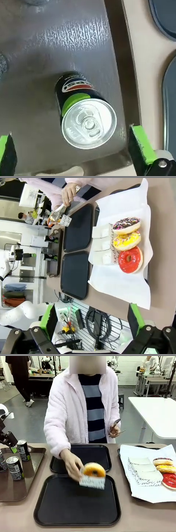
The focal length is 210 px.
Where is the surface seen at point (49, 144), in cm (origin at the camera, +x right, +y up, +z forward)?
(-6.0, -9.0, 32.4)

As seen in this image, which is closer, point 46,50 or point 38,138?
point 46,50

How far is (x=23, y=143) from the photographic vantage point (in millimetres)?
315

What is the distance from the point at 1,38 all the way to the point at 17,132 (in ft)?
0.474

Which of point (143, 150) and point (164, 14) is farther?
point (164, 14)

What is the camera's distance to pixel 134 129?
129 mm

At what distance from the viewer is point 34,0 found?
21.9cm

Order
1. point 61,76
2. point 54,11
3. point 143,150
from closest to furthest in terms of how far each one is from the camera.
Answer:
point 143,150 < point 54,11 < point 61,76

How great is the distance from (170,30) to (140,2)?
0.217 feet

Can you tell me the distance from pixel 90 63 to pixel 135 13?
10.2cm

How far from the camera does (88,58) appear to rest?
0.973 feet

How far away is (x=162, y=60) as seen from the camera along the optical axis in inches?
12.72

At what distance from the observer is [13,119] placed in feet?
0.987

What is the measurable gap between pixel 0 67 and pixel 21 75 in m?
0.051

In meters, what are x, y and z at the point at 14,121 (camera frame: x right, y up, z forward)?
(-0.109, -0.052, 0.302)

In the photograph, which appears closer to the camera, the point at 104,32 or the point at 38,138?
the point at 104,32

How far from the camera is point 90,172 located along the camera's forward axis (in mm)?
335

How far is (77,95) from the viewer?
7.95 inches

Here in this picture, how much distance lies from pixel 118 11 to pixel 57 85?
0.430ft

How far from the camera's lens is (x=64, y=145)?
0.329 m

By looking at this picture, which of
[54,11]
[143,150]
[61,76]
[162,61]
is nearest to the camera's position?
[143,150]

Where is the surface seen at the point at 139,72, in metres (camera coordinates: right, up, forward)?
(0.080, 0.023, 0.320)

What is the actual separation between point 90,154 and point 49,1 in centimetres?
24.9
